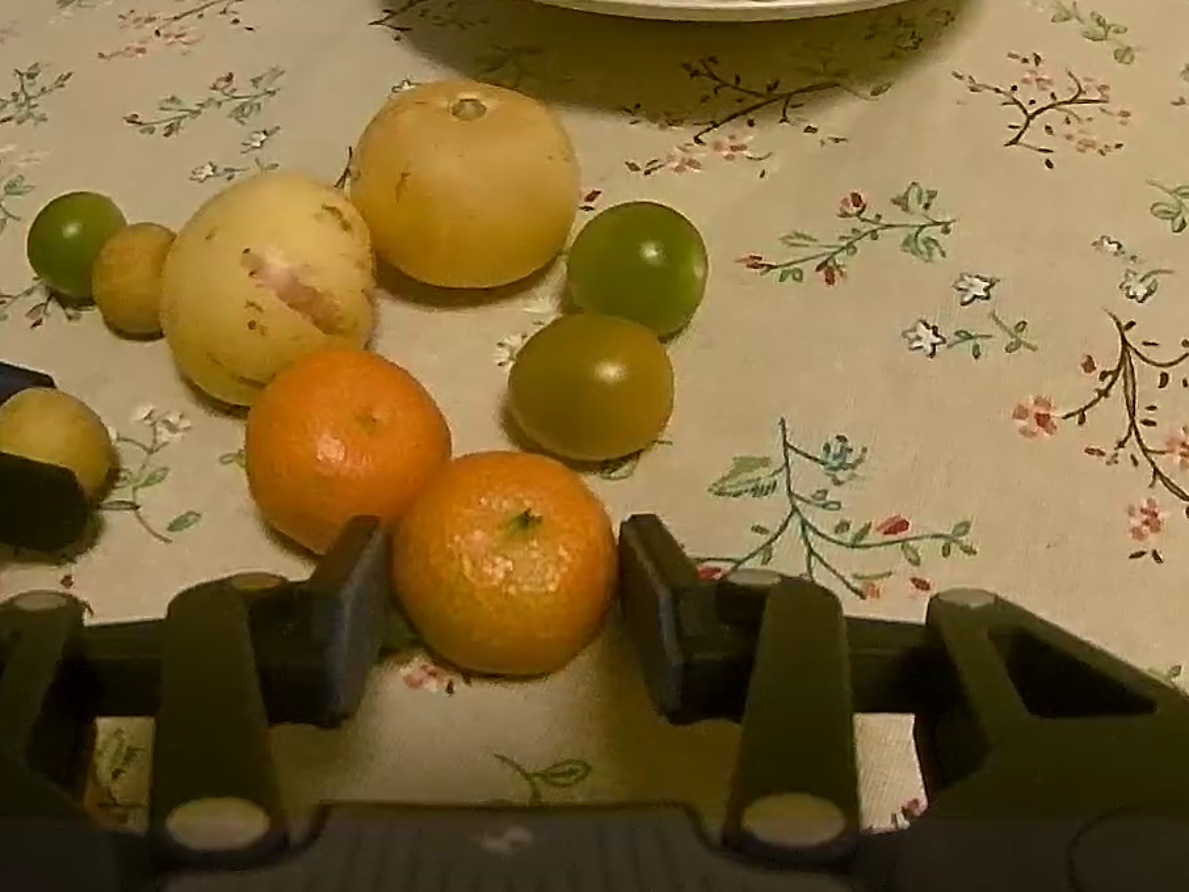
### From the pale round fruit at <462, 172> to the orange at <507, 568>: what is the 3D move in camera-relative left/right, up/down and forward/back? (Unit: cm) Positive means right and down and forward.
(+0.9, +6.8, -5.9)

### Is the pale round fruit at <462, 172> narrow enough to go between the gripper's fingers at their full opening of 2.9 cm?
no

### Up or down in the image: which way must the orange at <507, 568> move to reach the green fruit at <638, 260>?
up

